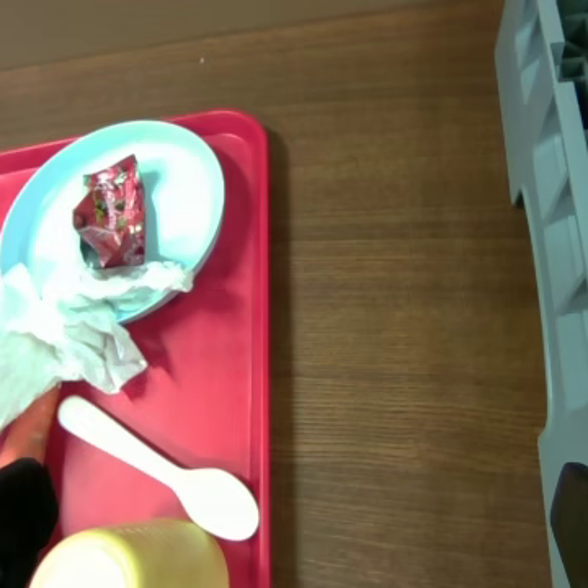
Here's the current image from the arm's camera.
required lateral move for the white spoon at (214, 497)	left
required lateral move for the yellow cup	left
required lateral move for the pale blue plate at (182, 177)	left
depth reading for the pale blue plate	16.2 inches
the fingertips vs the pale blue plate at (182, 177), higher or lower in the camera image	lower
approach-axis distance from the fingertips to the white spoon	5.9 inches
